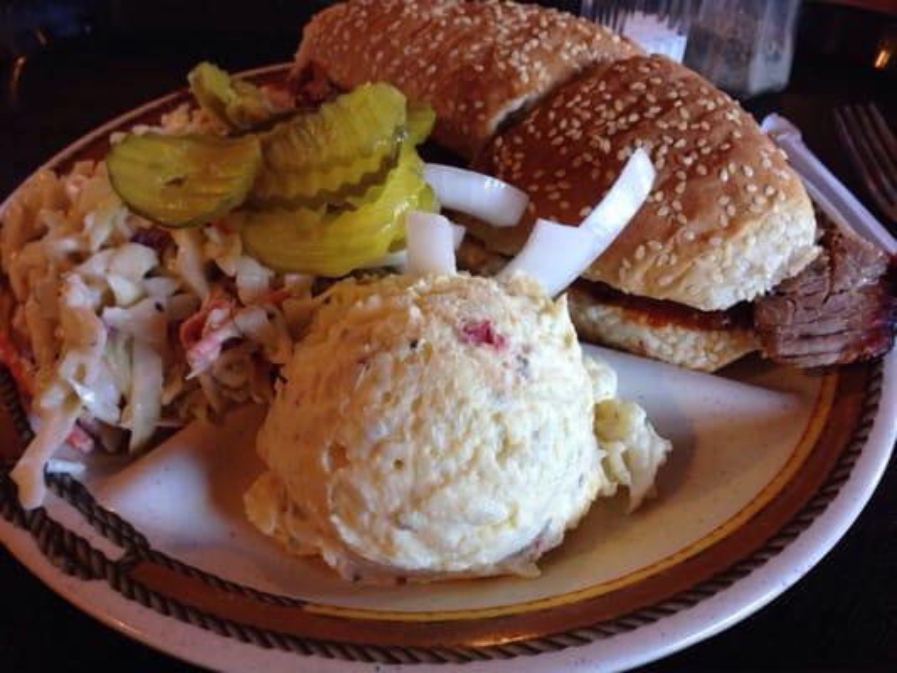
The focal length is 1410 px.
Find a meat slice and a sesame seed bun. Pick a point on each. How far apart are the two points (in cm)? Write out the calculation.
Meat slice: at (832, 307), depth ≈ 39.3 cm
Sesame seed bun: at (690, 201), depth ≈ 39.8 cm
Gap across the image ≈ 4.9 cm
Depth gap = 39.8 - 39.3 = 0.5 cm
Total distance = √(gap across the image² + depth gap²) = √(4.9² + 0.5²) = 4.9 cm
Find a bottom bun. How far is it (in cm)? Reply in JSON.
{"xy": [633, 325], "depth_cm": 40.9}
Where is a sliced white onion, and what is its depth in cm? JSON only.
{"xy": [589, 236], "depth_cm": 39.1}
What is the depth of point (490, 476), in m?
0.34
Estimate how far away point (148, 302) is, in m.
0.40
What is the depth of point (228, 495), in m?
0.38
